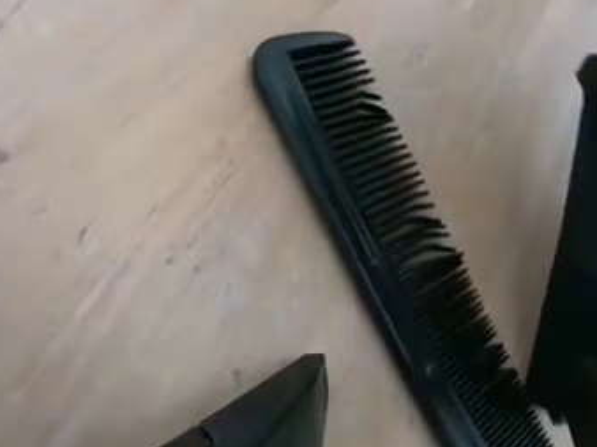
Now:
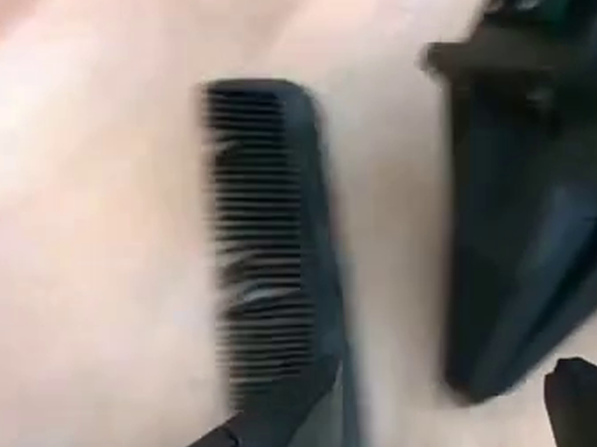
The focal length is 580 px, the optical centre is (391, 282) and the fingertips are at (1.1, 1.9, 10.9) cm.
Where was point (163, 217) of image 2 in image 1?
[217, 177]
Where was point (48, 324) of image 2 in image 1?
[75, 288]
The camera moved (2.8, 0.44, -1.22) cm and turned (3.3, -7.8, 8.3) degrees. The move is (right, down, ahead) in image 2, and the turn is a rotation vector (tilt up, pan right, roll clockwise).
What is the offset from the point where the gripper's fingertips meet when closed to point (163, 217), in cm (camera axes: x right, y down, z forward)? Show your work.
In image 1: (217, 177)
Lens distortion: small
Without the rotation = (217, 177) rotated by (-3.3, 7.8, -8.3) degrees = (291, 233)
Shift in x = 291 − 163 = 128 px
Pixels from centre = 291 − 391 = -100 px
Depth = (focal length × move right − pixels from centre × move ahead) / shift = (580 × 2.8 − (-100) × (-1.22)) / 128 = (1624 − 122) / 128 = 1502 / 128 = 11.7 cm
Right of the camera = (x − centre x) × depth / focal length = (163 − 391) × 11.7 / 580 = -4.6 cm
Down from the camera = (y − centre y) × depth / focal length = (217 − 282) × 11.7 / 580 = -1.3 cm
Offset = (right, down, depth) − fingertips = (-4.6, -1.3, 11.7) − (1.1, 1.9, 10.9) = (-5.7, -3.2, 0.8) cm
Is that point where the fingertips would close? no
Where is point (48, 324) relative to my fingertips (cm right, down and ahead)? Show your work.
In image 1: (75, 288)
Lens distortion: small
Without the rotation = (75, 288) rotated by (-3.3, 7.8, -8.3) degrees = (176, 358)
Shift in x = 176 − 48 = 128 px
Pixels from centre = 176 − 391 = -215 px
Depth = (focal length × move right − pixels from centre × move ahead) / shift = (580 × 2.8 − (-215) × (-1.22)) / 128 = (1624 − 262.3) / 128 = 1361.7 / 128 = 10.6 cm
Right of the camera = (x − centre x) × depth / focal length = (48 − 391) × 10.6 / 580 = -6.3 cm
Down from the camera = (y − centre y) × depth / focal length = (324 − 282) × 10.6 / 580 = 0.8 cm
Offset = (right, down, depth) − fingertips = (-6.3, 0.8, 10.6) − (1.1, 1.9, 10.9) = (-7.4, -1.1, -0.3) cm
Is that point where the fingertips would close? no
